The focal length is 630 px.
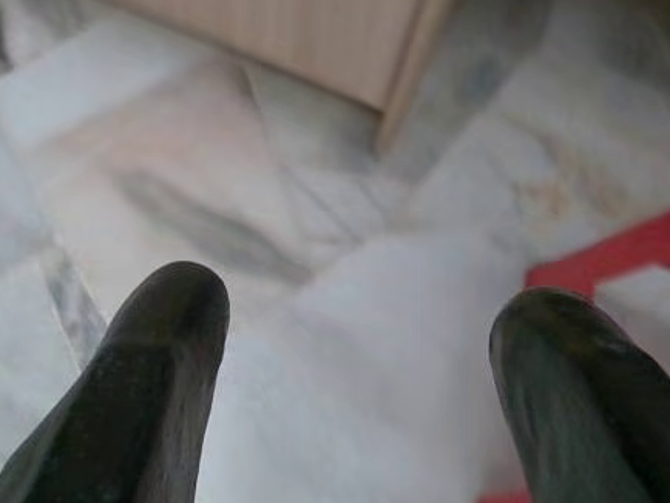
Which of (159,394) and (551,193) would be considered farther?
(551,193)

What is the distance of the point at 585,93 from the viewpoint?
864 millimetres

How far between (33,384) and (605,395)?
674 millimetres

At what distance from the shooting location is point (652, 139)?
85.5 cm

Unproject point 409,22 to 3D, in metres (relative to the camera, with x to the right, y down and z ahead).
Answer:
(0.064, -0.198, 0.557)

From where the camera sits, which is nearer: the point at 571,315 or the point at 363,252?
the point at 571,315

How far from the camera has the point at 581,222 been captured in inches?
31.15

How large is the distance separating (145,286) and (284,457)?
576 millimetres

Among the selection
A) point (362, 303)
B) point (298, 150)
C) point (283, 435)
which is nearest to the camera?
point (283, 435)

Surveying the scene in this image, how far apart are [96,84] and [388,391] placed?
51.6 cm

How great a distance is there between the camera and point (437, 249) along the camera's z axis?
2.439 ft

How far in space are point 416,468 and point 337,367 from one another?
5.19 inches

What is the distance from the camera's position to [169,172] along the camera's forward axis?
744 mm

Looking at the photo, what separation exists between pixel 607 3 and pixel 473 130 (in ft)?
0.994

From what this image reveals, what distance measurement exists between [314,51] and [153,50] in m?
0.271

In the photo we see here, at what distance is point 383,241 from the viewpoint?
0.738 m

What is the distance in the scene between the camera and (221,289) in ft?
0.346

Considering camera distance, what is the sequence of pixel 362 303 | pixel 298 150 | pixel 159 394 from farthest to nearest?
pixel 298 150, pixel 362 303, pixel 159 394

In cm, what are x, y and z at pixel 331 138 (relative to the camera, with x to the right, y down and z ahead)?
(-0.6, -13.9, 78.4)

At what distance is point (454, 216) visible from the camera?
0.764m

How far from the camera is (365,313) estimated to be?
0.702 meters

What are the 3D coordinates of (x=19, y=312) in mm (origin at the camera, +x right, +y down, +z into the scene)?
(-339, 65, 662)

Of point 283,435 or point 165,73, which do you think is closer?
point 283,435
